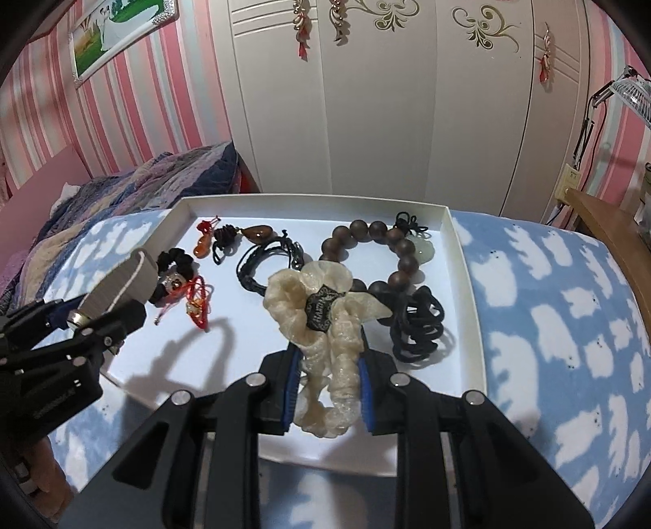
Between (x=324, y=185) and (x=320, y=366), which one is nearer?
(x=320, y=366)

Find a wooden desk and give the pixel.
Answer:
[610,227]

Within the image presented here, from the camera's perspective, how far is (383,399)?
0.071 meters

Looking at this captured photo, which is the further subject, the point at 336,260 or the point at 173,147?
the point at 173,147

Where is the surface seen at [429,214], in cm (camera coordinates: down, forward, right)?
(-5.6, 24.6, 11.0)

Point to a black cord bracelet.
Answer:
(265,260)

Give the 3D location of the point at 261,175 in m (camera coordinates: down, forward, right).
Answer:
(-0.399, 1.011, -0.281)

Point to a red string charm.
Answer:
[195, 301]

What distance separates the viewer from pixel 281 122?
829 mm

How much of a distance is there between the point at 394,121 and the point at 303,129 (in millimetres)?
341

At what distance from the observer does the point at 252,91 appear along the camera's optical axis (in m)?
0.737

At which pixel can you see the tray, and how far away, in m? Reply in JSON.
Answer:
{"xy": [459, 252], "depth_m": 0.195}

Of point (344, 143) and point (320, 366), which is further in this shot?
point (344, 143)

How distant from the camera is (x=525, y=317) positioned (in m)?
0.176

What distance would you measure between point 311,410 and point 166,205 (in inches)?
35.78

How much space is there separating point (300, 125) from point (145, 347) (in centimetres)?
89.8

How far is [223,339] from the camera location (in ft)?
0.622

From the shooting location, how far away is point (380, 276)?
223 millimetres

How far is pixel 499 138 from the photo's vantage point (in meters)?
0.721

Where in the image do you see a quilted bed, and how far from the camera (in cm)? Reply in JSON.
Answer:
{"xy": [142, 183], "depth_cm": 97.3}

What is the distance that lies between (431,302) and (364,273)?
78 mm

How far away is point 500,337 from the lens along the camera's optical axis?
0.169 meters

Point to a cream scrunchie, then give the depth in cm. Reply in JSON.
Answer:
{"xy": [325, 318], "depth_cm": 11.4}
